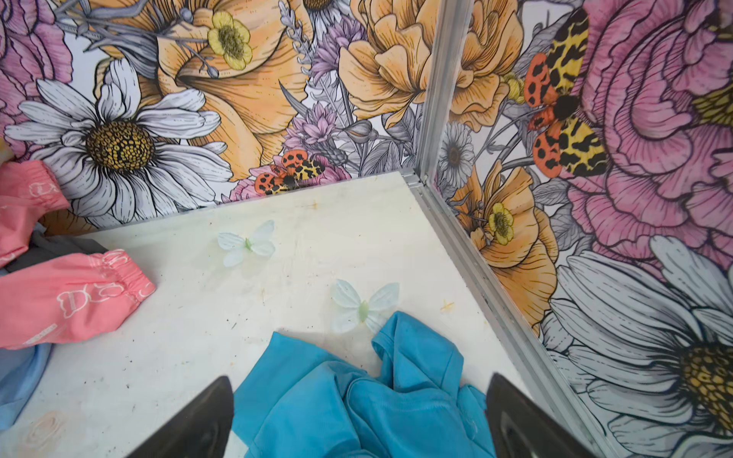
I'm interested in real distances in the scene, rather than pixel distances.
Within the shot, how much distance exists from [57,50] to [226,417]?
0.523 metres

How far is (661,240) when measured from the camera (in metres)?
0.231

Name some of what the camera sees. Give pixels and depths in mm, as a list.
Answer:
- cloth [357, 408]: 260 mm

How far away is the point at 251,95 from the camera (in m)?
0.431

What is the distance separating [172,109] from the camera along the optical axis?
0.416 meters

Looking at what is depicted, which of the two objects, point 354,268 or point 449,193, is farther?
point 449,193

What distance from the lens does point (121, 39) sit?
1.137 feet

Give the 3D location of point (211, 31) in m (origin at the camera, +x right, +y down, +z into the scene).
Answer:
(-0.209, -0.279, 0.364)

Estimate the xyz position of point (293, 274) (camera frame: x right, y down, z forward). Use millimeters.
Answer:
(-110, 50, 423)

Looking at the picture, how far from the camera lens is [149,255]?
1.490 ft

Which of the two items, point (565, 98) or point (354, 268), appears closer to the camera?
point (565, 98)

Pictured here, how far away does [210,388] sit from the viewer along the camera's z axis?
84 millimetres

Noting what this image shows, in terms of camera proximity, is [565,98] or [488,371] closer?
[565,98]

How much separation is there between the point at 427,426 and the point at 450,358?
0.082 meters

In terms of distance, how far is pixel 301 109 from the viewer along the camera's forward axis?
1.532 feet

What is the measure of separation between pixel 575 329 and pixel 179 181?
689 mm

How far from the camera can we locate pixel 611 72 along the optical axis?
9.52 inches

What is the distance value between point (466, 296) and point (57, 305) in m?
0.547
